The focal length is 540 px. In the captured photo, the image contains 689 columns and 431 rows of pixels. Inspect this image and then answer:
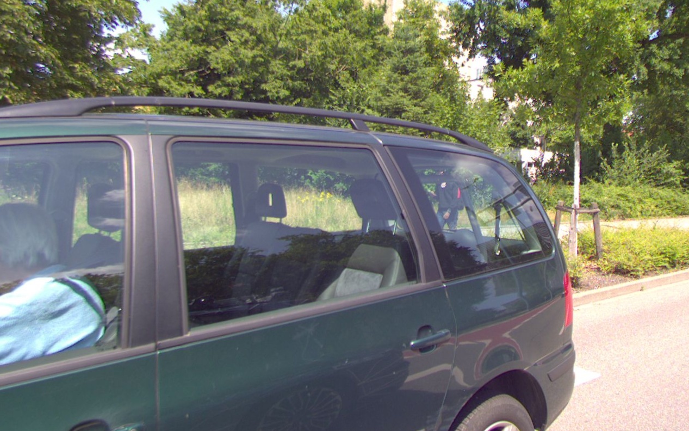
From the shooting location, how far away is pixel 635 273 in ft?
27.5

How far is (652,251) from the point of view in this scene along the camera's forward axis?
28.6 ft

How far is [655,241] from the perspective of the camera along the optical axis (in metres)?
9.03

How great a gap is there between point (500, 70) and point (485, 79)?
54cm

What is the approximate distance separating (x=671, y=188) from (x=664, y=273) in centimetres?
1656

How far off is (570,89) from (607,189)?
13.4m

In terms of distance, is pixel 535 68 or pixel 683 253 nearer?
pixel 535 68

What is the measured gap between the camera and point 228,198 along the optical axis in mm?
1650

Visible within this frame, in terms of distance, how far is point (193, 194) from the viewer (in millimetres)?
1559

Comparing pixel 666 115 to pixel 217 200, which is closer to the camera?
pixel 217 200

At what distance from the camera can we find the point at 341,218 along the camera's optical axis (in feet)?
7.46

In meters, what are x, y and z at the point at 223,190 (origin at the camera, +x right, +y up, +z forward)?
(-0.38, 0.08, 1.77)

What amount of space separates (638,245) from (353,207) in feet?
27.3

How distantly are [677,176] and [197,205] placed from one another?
2591 cm

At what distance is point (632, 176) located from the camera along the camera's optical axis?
22.8 meters

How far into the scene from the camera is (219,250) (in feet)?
10.6

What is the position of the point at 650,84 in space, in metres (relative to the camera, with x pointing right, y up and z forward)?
(15.51, 6.36, 25.85)

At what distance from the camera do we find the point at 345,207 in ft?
6.84

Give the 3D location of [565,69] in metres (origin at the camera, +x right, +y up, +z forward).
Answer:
(3.54, 2.25, 8.27)

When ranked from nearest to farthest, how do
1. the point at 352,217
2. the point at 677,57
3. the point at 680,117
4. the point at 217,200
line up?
1. the point at 217,200
2. the point at 352,217
3. the point at 677,57
4. the point at 680,117

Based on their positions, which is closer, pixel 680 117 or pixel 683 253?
pixel 683 253

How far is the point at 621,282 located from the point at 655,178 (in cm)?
1779

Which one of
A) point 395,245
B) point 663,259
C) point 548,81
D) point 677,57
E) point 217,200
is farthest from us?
point 677,57
